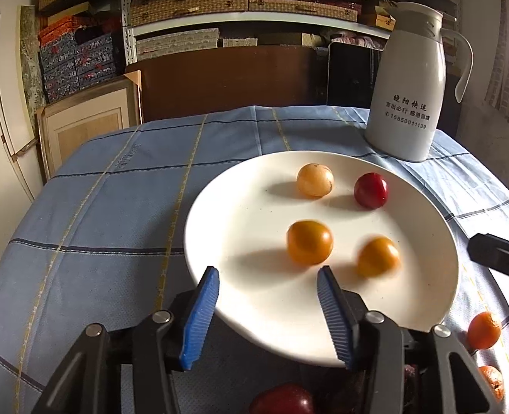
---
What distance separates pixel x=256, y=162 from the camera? 28.0 centimeters
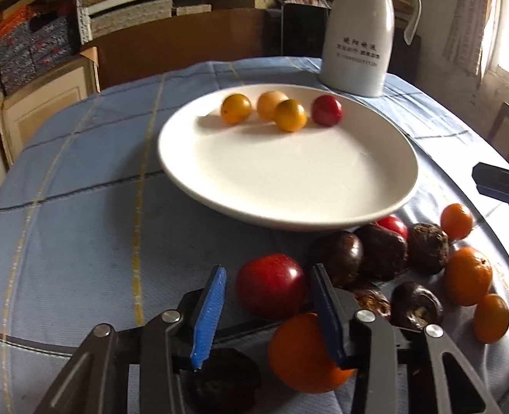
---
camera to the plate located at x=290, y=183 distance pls 20.3 centimeters
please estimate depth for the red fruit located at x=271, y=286 11.3 centimeters
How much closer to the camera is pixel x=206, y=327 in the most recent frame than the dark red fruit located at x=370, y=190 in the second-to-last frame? 15.6 centimeters
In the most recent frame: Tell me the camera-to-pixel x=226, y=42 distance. 90.7 centimeters
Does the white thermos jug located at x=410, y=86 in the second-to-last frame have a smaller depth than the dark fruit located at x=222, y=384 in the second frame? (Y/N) N
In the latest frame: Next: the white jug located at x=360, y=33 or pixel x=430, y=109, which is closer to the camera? The white jug located at x=360, y=33
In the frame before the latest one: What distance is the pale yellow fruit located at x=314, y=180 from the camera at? 25.3 centimeters
